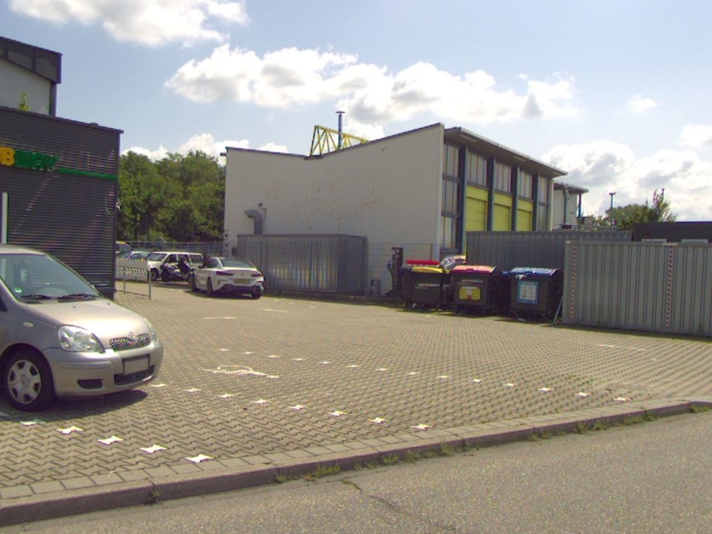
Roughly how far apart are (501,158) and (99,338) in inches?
1154

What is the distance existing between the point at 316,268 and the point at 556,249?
356 inches

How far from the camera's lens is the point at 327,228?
97.3 ft

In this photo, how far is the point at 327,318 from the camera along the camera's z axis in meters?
16.2

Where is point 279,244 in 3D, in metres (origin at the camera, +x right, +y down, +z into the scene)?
(-3.18, -0.87, 28.37)

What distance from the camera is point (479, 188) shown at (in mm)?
31738

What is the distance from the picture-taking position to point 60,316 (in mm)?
6273

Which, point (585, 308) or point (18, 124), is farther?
point (585, 308)

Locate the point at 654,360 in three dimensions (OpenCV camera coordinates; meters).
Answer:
(4.95, 1.50, 12.58)

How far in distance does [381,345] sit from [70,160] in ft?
37.5

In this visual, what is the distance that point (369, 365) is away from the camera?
31.6 feet

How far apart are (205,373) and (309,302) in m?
13.0

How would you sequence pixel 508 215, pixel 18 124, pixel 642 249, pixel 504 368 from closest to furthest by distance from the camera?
pixel 504 368 < pixel 18 124 < pixel 642 249 < pixel 508 215

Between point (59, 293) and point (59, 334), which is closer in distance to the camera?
point (59, 334)

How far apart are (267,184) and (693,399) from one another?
24205 millimetres

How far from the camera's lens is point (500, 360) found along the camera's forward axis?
36.3 ft

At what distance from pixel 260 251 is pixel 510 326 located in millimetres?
14316

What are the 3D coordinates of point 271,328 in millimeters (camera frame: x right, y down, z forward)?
(-1653, 1142, 13497)

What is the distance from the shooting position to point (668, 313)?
61.6ft

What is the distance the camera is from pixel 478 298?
21.5 metres

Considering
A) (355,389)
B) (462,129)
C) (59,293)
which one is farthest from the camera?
(462,129)

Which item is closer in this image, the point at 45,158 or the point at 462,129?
the point at 45,158

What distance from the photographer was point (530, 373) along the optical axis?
10057 millimetres
